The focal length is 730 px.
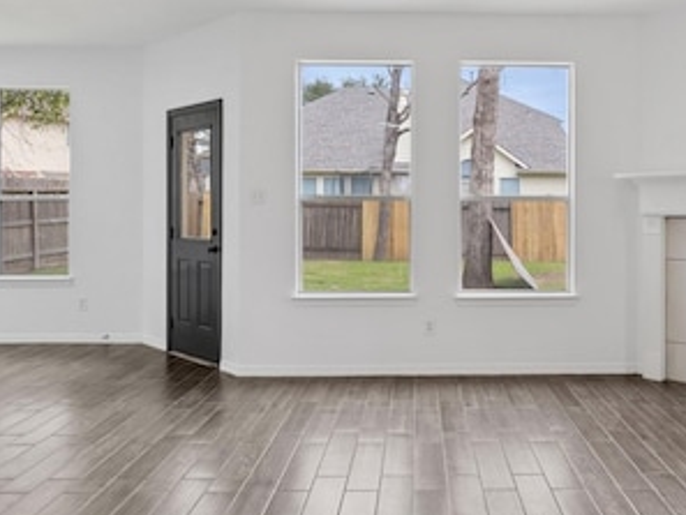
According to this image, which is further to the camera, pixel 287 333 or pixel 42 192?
pixel 42 192

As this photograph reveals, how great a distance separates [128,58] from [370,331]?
3562mm

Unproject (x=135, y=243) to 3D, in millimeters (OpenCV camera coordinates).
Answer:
(-1881, -138, 7115)

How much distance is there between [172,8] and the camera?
5626 mm

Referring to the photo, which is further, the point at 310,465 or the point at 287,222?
the point at 287,222

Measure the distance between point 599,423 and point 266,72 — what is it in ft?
11.3

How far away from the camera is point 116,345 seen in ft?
23.3

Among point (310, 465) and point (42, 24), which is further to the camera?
point (42, 24)

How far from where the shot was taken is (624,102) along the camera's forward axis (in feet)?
17.5

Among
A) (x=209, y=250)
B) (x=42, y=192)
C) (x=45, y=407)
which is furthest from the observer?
(x=42, y=192)

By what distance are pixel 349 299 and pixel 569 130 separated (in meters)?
2.11

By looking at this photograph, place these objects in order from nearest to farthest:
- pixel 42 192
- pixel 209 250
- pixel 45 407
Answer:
pixel 45 407, pixel 209 250, pixel 42 192

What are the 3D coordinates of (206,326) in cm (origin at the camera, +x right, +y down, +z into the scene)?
(-108, 56, 625)

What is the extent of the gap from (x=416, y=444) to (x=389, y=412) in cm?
65

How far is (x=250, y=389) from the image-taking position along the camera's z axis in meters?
5.32

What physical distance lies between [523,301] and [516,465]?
2.08 metres

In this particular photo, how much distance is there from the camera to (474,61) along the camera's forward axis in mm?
5443

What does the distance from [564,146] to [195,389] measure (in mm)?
3253

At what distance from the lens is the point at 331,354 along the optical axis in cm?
561

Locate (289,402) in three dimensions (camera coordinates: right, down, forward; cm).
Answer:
(-32, 94, 491)

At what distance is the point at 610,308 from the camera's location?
17.7 ft

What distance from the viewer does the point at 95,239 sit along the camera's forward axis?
7.17m

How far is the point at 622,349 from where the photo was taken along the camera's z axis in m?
5.38
